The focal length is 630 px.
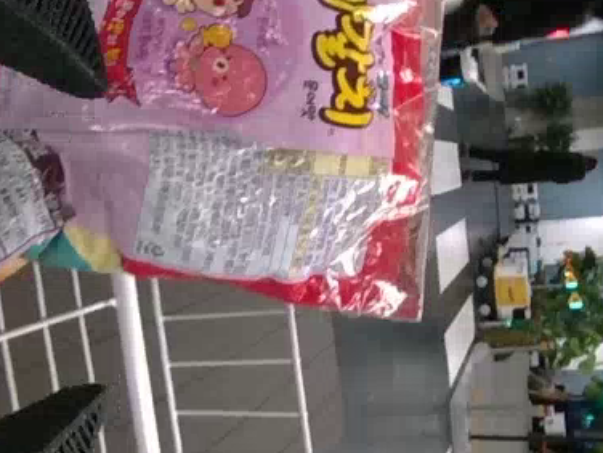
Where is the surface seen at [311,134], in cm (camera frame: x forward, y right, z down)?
(24.2, 0.4, -3.5)

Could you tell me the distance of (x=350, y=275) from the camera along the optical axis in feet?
0.92

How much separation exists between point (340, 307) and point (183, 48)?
130mm

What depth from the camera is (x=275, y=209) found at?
0.811 ft

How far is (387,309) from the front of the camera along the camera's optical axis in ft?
0.95

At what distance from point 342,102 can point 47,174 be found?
11.2 centimetres

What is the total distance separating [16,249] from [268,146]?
10.0 centimetres

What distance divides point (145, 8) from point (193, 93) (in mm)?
33

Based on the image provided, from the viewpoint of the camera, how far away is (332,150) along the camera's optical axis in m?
0.25

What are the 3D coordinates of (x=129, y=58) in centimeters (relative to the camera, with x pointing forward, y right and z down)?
(22.1, -5.8, -5.7)

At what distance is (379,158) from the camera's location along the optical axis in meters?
0.26

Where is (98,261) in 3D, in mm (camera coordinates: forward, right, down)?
(262, -82, 14)

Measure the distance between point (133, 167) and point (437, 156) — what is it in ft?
20.82

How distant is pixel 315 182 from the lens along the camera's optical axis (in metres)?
0.25

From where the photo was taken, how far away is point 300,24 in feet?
0.78

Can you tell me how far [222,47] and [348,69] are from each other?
0.164ft

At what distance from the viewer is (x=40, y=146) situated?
0.728 ft

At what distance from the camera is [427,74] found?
0.28 m
